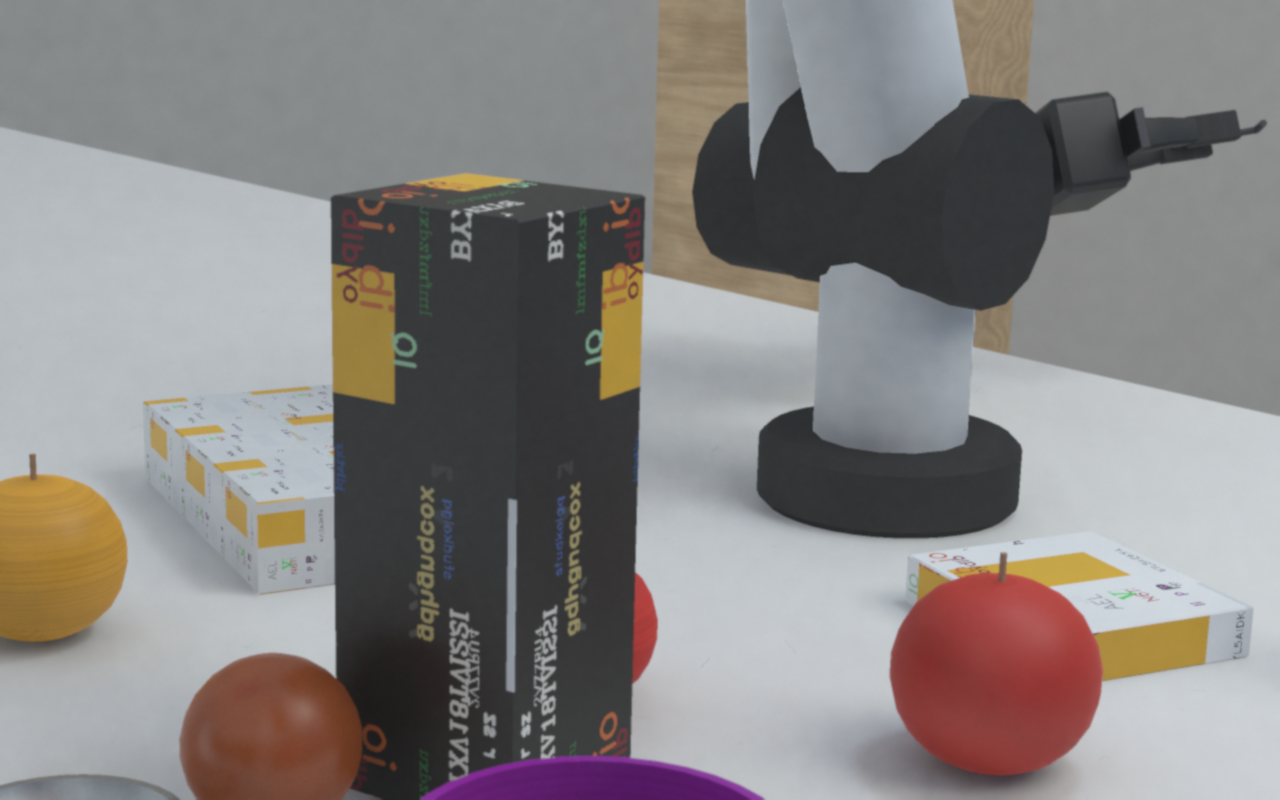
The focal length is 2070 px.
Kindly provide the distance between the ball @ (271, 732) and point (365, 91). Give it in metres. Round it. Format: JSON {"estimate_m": 3.25}
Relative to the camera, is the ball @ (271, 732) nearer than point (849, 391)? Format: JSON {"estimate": true}
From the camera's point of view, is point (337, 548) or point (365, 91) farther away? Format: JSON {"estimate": "point (365, 91)"}
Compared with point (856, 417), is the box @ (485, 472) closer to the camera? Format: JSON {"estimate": true}
